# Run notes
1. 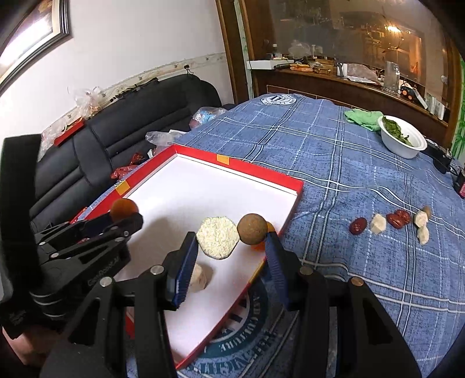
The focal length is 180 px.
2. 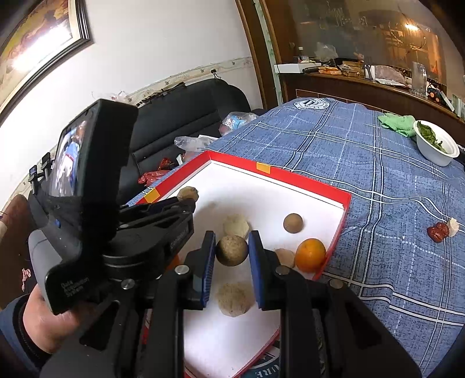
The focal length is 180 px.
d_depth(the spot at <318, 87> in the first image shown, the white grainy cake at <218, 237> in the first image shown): 57.9 cm
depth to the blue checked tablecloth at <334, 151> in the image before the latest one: 30.5 cm
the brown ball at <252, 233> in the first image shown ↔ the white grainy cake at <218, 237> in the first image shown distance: 2.2 cm
